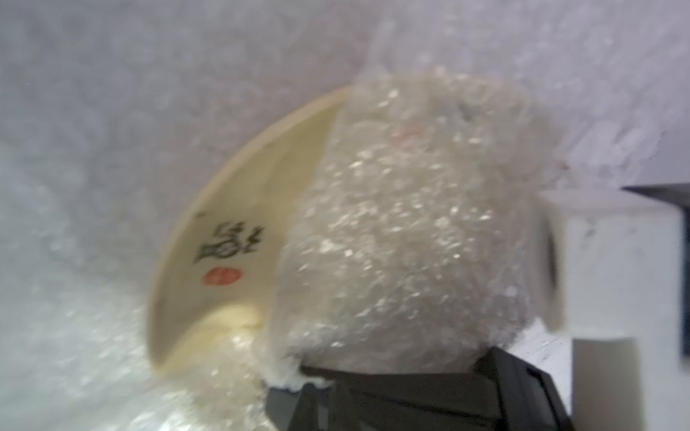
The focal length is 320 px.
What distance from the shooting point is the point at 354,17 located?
0.091 metres

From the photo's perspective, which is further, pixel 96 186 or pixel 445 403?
pixel 445 403

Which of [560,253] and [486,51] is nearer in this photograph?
[560,253]

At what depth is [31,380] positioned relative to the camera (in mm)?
94

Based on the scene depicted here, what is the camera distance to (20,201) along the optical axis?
7.6cm

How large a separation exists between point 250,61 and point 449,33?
6.4 centimetres

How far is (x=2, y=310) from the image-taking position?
0.275 ft

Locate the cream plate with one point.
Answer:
(235, 236)

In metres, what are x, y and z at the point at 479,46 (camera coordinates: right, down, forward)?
(0.045, -0.053, 0.110)

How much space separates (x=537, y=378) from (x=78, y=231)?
6.29 inches

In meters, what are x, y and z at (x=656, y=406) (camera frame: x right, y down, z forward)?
(0.068, 0.039, 0.072)

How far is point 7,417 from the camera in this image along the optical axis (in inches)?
3.75

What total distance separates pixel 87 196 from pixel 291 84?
62mm

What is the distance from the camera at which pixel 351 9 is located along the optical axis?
9.0 centimetres

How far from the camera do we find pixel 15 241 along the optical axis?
3.11 inches

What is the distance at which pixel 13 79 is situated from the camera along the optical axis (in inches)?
2.65

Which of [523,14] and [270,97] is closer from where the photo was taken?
[270,97]

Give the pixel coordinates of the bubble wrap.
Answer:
(398, 236)

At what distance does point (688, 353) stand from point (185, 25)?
131 mm
